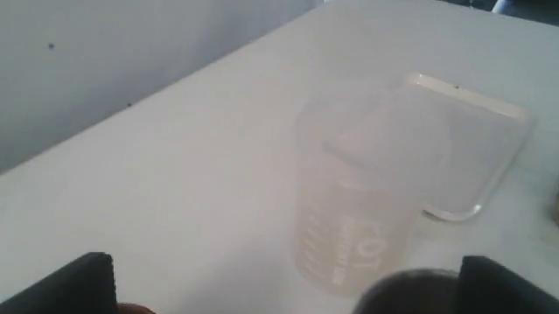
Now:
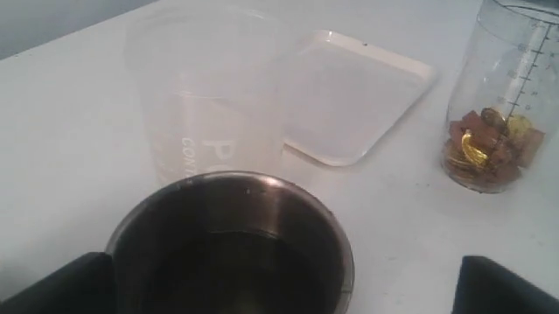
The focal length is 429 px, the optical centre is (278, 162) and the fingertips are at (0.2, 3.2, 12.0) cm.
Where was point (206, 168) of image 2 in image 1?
[359, 243]
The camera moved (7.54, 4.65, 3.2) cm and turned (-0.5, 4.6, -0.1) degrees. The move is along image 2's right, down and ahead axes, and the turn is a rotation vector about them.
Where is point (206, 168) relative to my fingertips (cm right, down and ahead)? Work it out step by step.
Match in image 1: (359, 243)
Lens distortion: small
With the camera's turn undone = (359, 243) rotated by (0.5, -4.6, 0.1) degrees = (324, 238)
Parallax in x = 324 − 206 = 118 px
Pixels from centre = 324 − 278 = 46 px
Depth = (focal length × move right − pixels from centre × move ahead) / parallax = (429 × 7.54 − 46 × 3.2) / 118 = (3234.66 − 147.2) / 118 = 3087.46 / 118 = 26.2 cm
Right of the camera = (x − centre x) × depth / focal length = (206 − 278) × 26.2 / 429 = -4.4 cm
Down from the camera = (y − centre y) × depth / focal length = (168 − 162) × 26.2 / 429 = 0.4 cm
Offset = (right, down, depth) − fingertips = (-4.4, 0.4, 26.2) − (0.2, 3.2, 12.0) = (-4.6, -2.8, 14.2) cm
Would closing now pinch that exact spot? no
